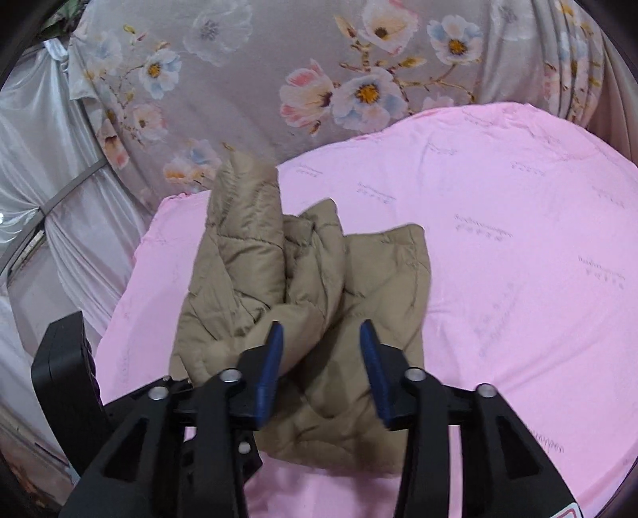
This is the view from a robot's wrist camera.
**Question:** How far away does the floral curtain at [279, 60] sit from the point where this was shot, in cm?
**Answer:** 46.7 cm

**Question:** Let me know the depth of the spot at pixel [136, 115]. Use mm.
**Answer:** 545 mm

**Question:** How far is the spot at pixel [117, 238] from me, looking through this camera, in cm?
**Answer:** 66.1 cm

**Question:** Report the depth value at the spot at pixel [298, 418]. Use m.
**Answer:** 0.185 m

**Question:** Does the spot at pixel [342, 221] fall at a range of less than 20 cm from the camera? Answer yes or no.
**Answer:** no

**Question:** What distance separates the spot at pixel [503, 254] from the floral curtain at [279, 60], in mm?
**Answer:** 656 mm

